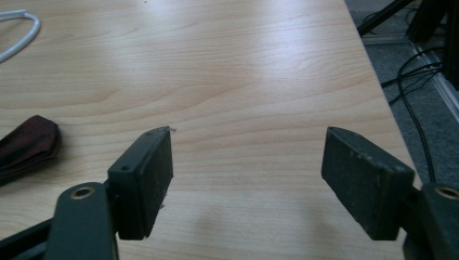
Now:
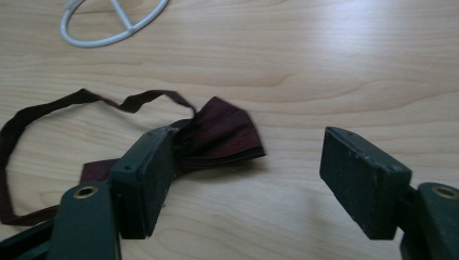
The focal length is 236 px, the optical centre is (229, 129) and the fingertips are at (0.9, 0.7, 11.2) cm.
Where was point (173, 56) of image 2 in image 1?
[20, 85]
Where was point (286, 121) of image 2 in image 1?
[100, 130]
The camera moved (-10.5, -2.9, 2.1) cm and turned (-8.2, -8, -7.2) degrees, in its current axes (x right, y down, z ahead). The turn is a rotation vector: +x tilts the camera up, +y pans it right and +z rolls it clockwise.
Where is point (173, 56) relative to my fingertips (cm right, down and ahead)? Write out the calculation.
In image 1: (20, 85)
Lens distortion: small
Without the rotation = (20, 85) rotated by (8.2, 8, 7.2) degrees = (74, 33)
Disparity in x = 74 - 173 = -99 px
Pixels from centre = 74 - 229 = -155 px
Depth = (focal length * move right - pixels from centre * move ahead) / disparity = (236 * (-10.5) - (-155) * 2.1) / (-99) = (-2478 - (-325.5)) / (-99) = -2152.5 / (-99) = 21.7 cm
Right of the camera = (x - centre x) * depth / focal length = (173 - 229) * 21.7 / 236 = -5.1 cm
Down from the camera = (y - centre y) * depth / focal length = (56 - 129) * 21.7 / 236 = -6.7 cm
Offset = (right, down, depth) - fingertips = (-5.1, -6.7, 21.7) - (0.9, 0.7, 11.2) = (-6.0, -7.4, 10.5) cm
If I closed now, would that point be between the fingertips? no
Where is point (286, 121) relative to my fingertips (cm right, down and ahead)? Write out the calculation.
In image 1: (100, 130)
Lens distortion: small
Without the rotation = (100, 130) rotated by (8.2, 8, 7.2) degrees = (141, 84)
Disparity in x = 141 - 286 = -145 px
Pixels from centre = 141 - 229 = -88 px
Depth = (focal length * move right - pixels from centre * move ahead) / disparity = (236 * (-10.5) - (-88) * 2.1) / (-145) = (-2478 - (-184.8)) / (-145) = -2293.2 / (-145) = 15.8 cm
Right of the camera = (x - centre x) * depth / focal length = (286 - 229) * 15.8 / 236 = 3.8 cm
Down from the camera = (y - centre y) * depth / focal length = (121 - 129) * 15.8 / 236 = -0.5 cm
Offset = (right, down, depth) - fingertips = (3.8, -0.5, 15.8) - (0.9, 0.7, 11.2) = (2.9, -1.2, 4.6) cm
If I closed now, would that point be between the fingertips? no
